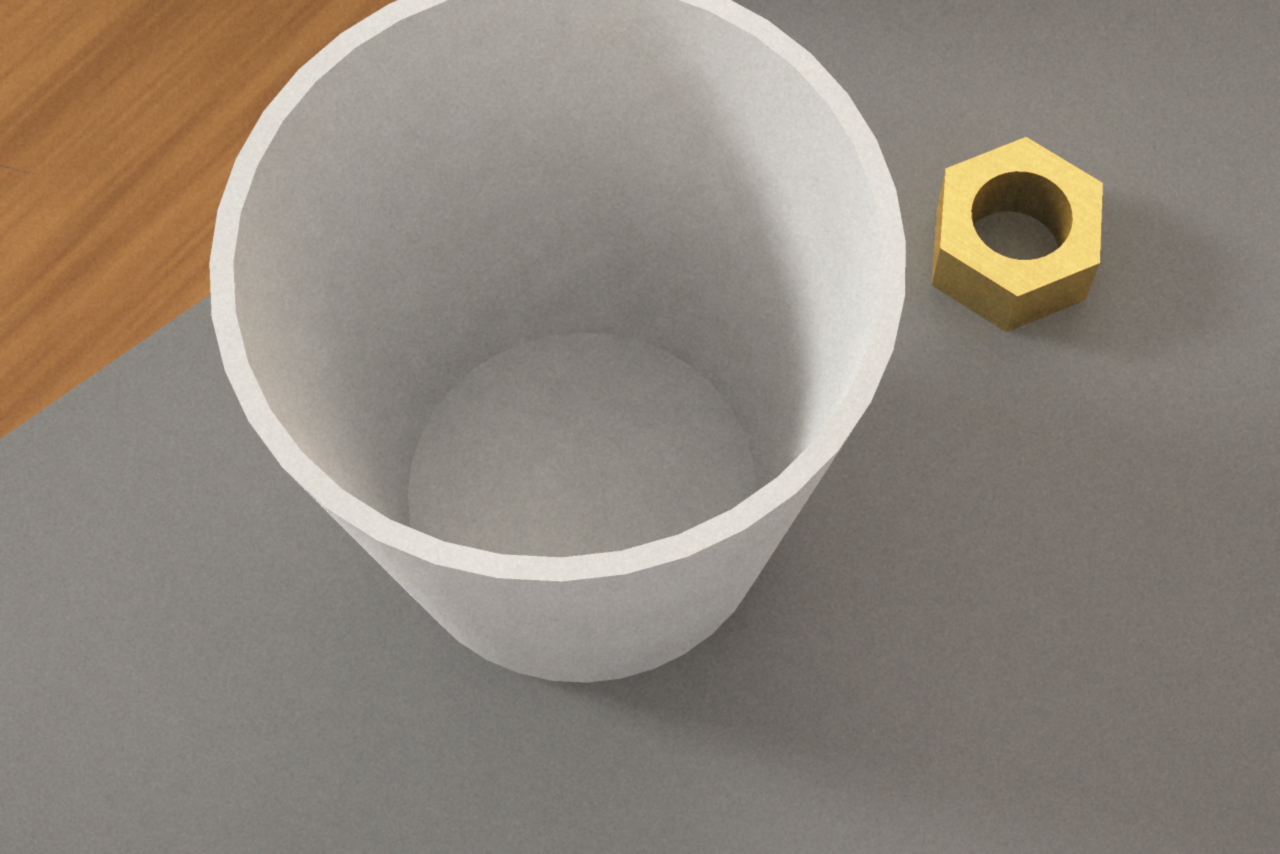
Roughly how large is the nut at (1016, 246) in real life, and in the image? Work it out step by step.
Physical span ≈ 3.2 cm
Endpoints: (1011, 329), (1024, 138)
Apparent span = √((1024 − 1011)² + (329 − 138)²) = 191 px
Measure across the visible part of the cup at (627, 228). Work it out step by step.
Physical span ≈ 8.8 cm
Endpoints: (336, 520), (806, 50)
Apparent span = √((806 − 336)² + (520 − 50)²) = 665 px
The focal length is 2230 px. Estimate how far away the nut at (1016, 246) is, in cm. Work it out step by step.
Depth = focal length × physical span / apparent span = 2230 × 3.2 / 191 = 37.4 cm
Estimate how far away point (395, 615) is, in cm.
35.1
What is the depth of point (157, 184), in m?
0.383
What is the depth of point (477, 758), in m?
0.341
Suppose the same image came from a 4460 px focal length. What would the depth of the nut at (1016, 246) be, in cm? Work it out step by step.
Depth = focal length × physical span / apparent span = 4460 × 3.2 / 191 = 74.7 cm
